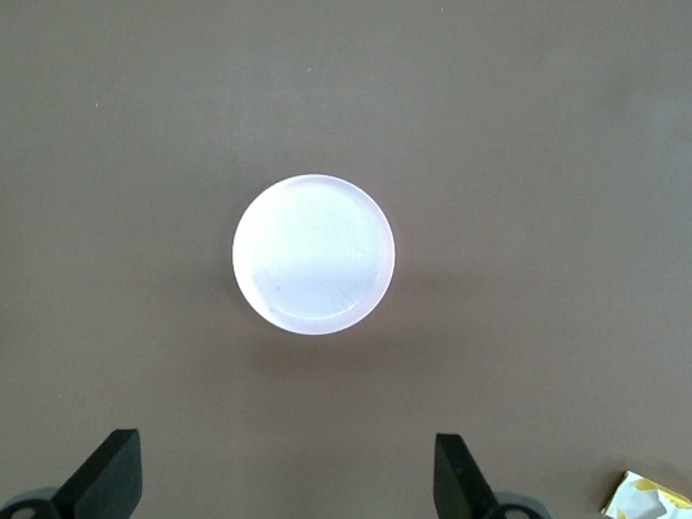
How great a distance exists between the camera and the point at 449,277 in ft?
1.986

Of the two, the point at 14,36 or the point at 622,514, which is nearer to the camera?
the point at 14,36

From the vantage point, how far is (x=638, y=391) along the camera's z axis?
0.647m

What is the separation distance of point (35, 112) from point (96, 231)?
14.6cm

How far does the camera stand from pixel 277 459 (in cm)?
62.7

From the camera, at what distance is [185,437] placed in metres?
0.614

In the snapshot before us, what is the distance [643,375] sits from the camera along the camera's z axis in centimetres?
64.4

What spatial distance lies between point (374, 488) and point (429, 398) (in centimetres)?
13.8

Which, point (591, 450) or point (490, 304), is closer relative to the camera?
point (490, 304)

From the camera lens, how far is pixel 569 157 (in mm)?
592

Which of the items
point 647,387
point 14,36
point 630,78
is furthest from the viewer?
point 647,387

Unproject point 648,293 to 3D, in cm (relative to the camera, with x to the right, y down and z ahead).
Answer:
(37.0, 4.2, 62.6)

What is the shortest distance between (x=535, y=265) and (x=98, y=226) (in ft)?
1.694

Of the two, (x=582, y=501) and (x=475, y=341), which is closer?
(x=475, y=341)

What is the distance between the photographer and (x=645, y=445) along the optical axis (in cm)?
66.0

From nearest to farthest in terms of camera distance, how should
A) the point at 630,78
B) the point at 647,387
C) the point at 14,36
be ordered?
1. the point at 14,36
2. the point at 630,78
3. the point at 647,387

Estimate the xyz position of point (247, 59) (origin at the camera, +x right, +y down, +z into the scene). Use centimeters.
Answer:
(-10.9, -22.1, 54.9)

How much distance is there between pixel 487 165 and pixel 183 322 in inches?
15.79

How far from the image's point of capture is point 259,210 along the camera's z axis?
1.862ft

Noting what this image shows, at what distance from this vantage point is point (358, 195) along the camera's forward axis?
1.873ft

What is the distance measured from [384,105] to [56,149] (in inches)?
14.68

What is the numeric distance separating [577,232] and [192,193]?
454mm

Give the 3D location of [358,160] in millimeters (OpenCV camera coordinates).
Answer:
(14, -113, 576)
